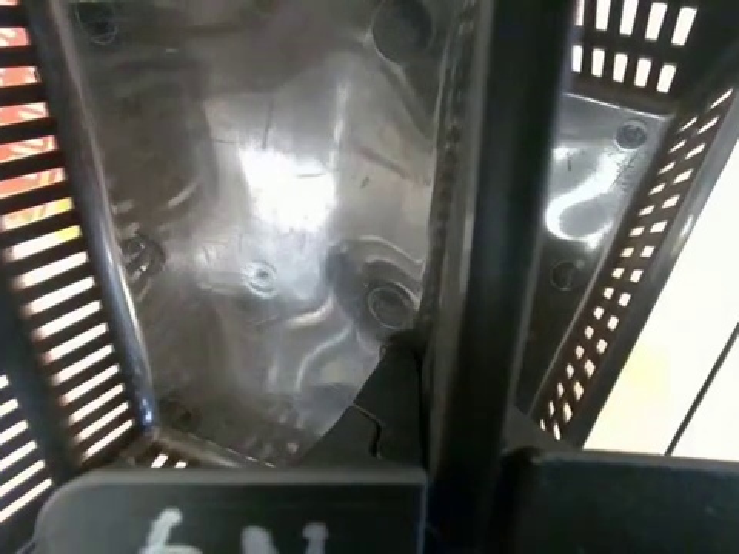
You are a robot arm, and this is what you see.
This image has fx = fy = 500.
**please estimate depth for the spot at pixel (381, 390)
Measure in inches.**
3.1 inches

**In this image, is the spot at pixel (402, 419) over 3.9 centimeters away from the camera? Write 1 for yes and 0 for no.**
1

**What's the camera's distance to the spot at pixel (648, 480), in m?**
0.036 meters

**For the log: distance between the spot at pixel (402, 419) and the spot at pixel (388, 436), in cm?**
0.6 centimeters

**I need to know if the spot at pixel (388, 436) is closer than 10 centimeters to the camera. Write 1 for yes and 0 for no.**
1

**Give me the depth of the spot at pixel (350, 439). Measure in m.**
0.064 meters

